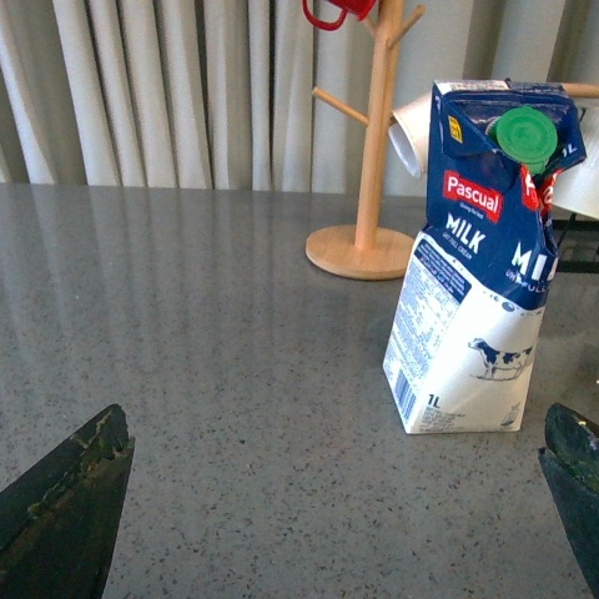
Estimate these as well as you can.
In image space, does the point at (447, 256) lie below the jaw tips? No.
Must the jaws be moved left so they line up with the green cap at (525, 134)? no
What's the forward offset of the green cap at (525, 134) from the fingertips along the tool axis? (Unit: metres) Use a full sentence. The approach-axis offset between the TCP and the green cap at (525, 134) is 0.165 metres.
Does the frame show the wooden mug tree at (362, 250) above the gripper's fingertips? Yes.
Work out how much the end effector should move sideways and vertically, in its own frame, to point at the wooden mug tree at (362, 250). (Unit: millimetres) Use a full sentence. The in-plane displacement from the gripper axis to the wooden mug tree at (362, 250) amounts to 75 millimetres right and 143 millimetres down.
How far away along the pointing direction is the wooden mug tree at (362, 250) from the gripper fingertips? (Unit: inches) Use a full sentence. Projected onto the approach axis, the distance from the fingertips to the wooden mug tree at (362, 250) comes to 16.2 inches.
